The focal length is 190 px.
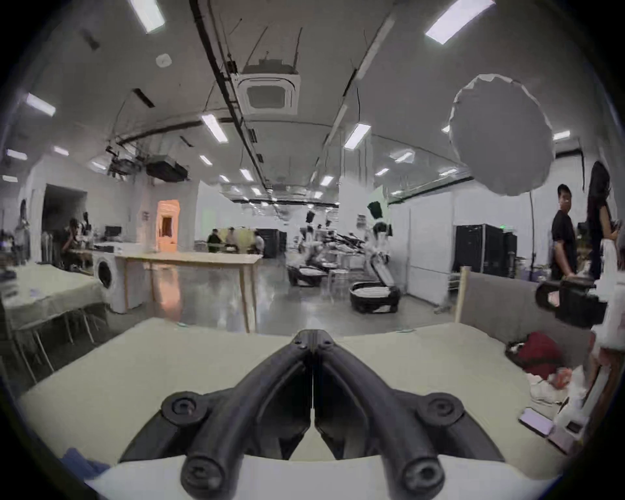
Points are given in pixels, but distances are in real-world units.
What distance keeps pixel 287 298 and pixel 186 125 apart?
15.573 feet

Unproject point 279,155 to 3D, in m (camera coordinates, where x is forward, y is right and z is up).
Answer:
(7.883, -1.546, 4.468)

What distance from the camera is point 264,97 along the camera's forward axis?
2283 millimetres

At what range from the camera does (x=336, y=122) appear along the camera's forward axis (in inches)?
165.81

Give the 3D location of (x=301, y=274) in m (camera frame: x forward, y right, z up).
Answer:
(3.638, -0.226, -0.473)

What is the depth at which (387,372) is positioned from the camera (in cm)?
58.5

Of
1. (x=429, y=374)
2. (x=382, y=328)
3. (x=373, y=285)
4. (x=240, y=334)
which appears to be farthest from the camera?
(x=373, y=285)

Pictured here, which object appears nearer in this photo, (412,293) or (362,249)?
(362,249)

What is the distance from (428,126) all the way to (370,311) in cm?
640.7

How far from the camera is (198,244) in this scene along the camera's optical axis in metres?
5.963

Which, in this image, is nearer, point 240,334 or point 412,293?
point 240,334

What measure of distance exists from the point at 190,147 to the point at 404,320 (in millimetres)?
10126

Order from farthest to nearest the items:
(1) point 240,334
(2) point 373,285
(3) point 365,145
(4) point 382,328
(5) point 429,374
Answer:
(3) point 365,145
(2) point 373,285
(4) point 382,328
(1) point 240,334
(5) point 429,374

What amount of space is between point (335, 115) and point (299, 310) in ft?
19.096

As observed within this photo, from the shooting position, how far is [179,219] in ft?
18.870

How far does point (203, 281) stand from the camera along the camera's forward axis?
371.5 centimetres

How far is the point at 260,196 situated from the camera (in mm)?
8097

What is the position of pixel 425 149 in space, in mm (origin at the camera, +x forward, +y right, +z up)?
(6023, 4721, 4220)

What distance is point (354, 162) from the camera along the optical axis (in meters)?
5.759

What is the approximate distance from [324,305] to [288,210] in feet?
20.713

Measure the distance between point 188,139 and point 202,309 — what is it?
759.9cm

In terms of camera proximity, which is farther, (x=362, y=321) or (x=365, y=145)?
(x=365, y=145)

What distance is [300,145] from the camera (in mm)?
6916
